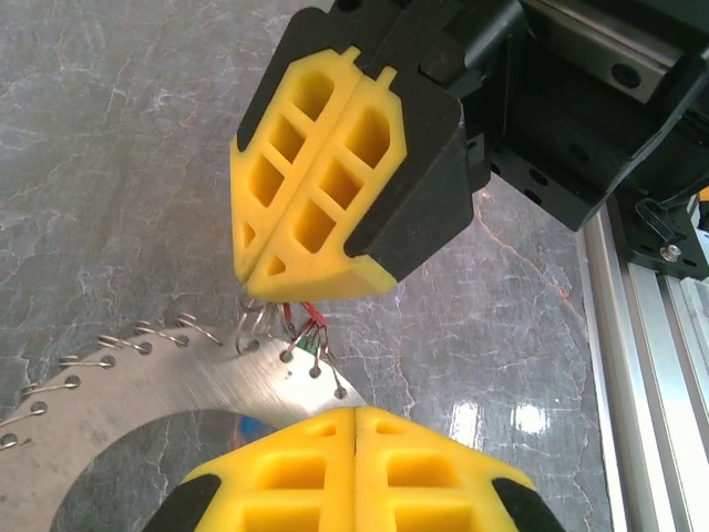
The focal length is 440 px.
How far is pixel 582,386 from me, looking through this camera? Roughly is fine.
25 cm
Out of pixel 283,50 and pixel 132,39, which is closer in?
pixel 283,50
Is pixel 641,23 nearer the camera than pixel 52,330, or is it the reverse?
pixel 641,23
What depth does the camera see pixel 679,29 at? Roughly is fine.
8 cm
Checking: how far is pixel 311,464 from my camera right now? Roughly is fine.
7 cm
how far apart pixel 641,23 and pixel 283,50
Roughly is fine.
7 cm
